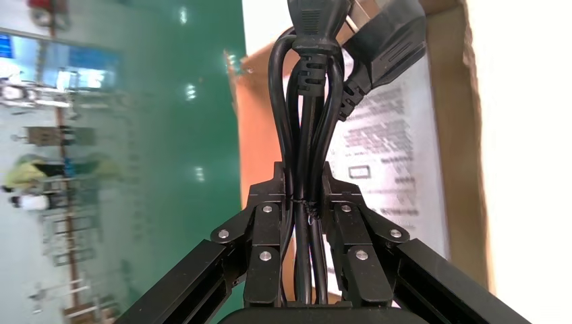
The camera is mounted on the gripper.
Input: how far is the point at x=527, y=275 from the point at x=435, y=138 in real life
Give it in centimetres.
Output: About 10.3 centimetres, straight-line.
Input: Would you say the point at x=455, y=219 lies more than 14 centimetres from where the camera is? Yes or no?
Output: Yes.
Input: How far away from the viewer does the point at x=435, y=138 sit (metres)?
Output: The point at x=435, y=138 sits about 0.215 metres away.
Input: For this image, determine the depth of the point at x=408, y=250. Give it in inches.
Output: The depth is 3.8 inches.
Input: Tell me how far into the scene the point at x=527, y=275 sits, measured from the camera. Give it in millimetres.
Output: That's 179 millimetres.
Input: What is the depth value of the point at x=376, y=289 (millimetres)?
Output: The point at x=376, y=289 sits about 79 millimetres away.
